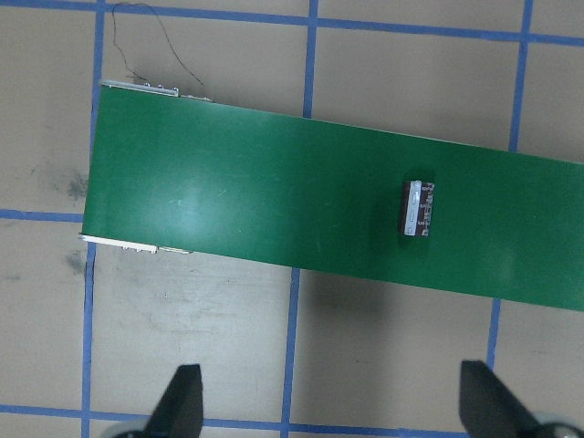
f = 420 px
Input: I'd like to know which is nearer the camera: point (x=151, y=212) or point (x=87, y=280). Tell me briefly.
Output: In the comparison between point (x=151, y=212) and point (x=87, y=280), the closer to the camera is point (x=151, y=212).
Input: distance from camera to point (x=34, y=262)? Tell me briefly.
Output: The z-distance from the camera to point (x=34, y=262) is 49.6 centimeters.
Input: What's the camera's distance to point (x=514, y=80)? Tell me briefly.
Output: Point (x=514, y=80) lies at roughly 48.8 centimeters from the camera.
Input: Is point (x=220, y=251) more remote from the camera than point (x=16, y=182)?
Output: no
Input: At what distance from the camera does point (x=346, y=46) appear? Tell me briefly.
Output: The z-distance from the camera to point (x=346, y=46) is 48.4 centimeters.
